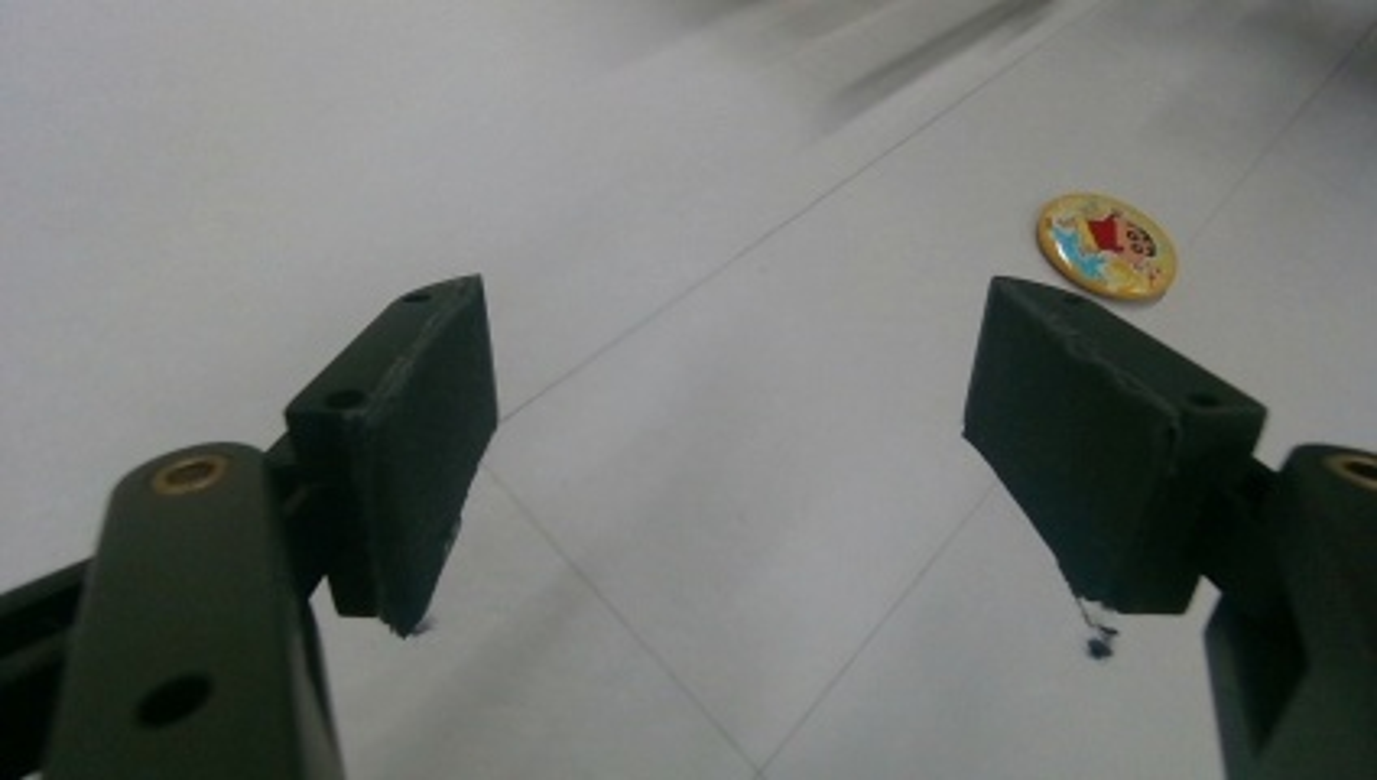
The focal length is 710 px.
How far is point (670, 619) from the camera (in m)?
0.149
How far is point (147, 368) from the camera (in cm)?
16.0
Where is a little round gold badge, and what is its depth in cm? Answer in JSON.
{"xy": [1102, 238], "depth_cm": 22.0}
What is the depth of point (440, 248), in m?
0.190
